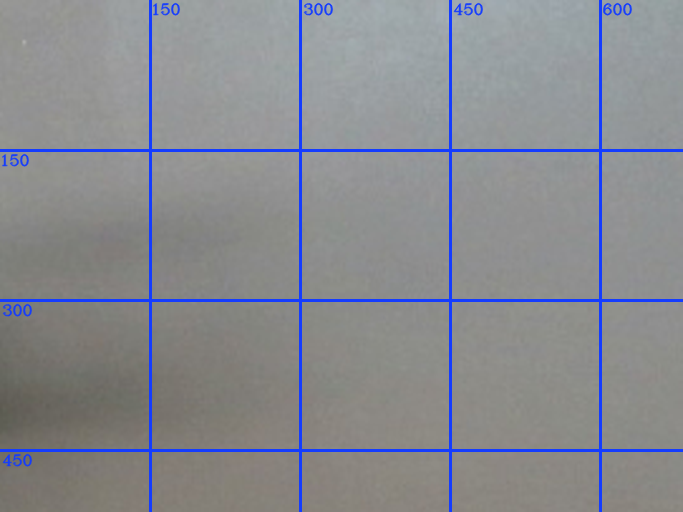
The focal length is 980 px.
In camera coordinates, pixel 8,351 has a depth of 59.6 centimeters.
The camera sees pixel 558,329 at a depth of 62.0 centimeters.
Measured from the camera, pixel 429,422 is 62.3 centimeters away.
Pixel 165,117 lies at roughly 58.2 centimeters from the camera.
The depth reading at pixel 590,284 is 61.7 centimeters.
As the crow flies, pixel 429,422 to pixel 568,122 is 20.4 centimeters.
